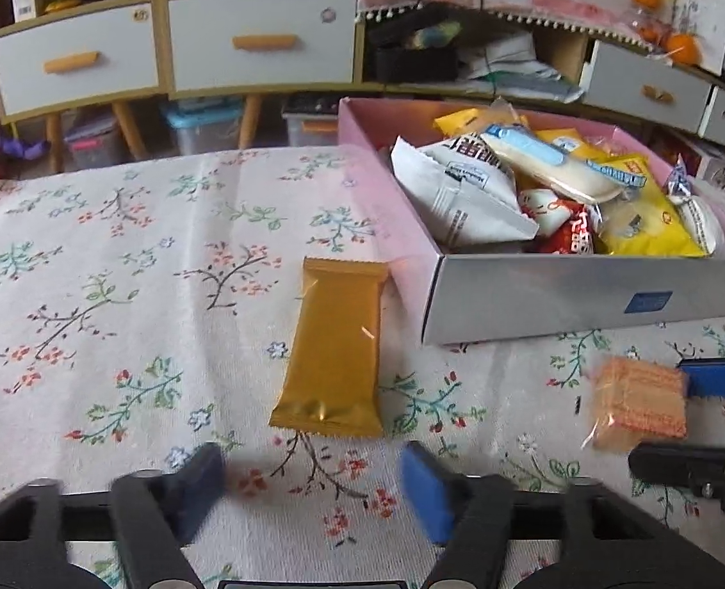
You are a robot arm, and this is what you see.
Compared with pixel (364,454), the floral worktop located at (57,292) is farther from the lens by 4.9 cm.
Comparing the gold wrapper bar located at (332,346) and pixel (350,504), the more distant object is the gold wrapper bar located at (332,346).
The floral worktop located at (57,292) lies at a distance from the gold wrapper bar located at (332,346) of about 15.0 cm.
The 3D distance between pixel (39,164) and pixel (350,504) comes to 117.6 cm.
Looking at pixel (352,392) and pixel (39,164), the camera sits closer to pixel (352,392).
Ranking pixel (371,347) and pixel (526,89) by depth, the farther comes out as pixel (526,89).
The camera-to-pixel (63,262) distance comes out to 23.2 cm.
